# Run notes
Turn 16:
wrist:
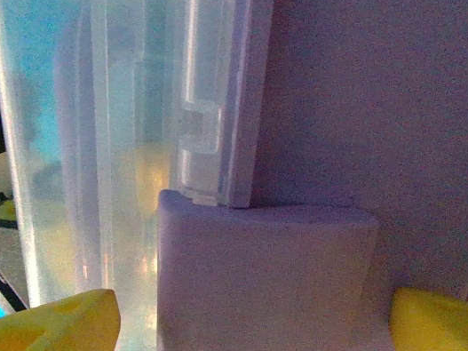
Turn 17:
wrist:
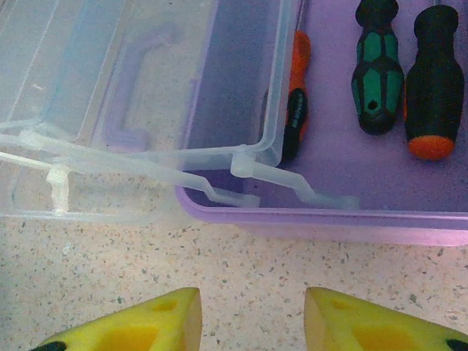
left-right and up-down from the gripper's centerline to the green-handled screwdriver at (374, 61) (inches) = right 3, then up 2
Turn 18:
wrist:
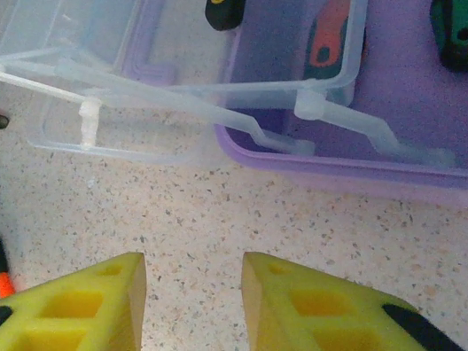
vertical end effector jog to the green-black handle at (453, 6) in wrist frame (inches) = up 2
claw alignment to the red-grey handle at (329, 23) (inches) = right 3, then up 2
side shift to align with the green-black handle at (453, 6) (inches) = right 5
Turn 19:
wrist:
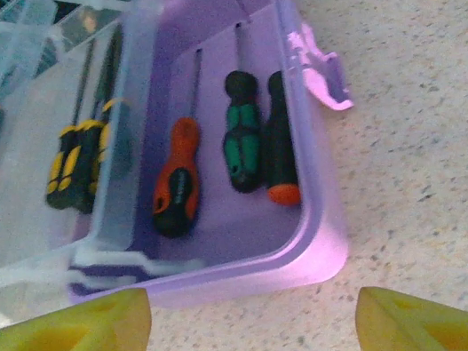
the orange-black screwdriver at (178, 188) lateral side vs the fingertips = left
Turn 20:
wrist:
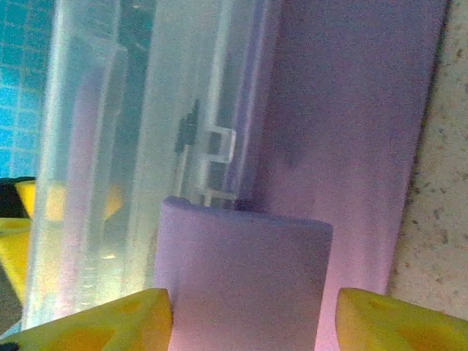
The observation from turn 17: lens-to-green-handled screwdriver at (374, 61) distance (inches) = 8
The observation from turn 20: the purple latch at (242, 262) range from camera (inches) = 4
